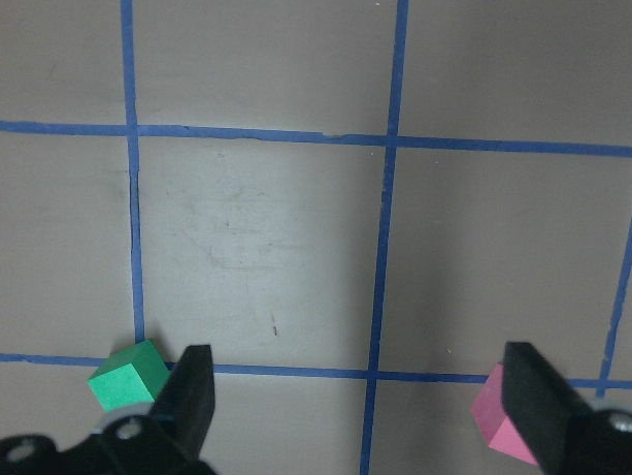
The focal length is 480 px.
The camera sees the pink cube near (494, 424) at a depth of 456 mm.
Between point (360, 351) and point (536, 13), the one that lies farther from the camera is point (360, 351).
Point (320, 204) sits 458 mm from the camera.
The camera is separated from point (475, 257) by 466 mm.
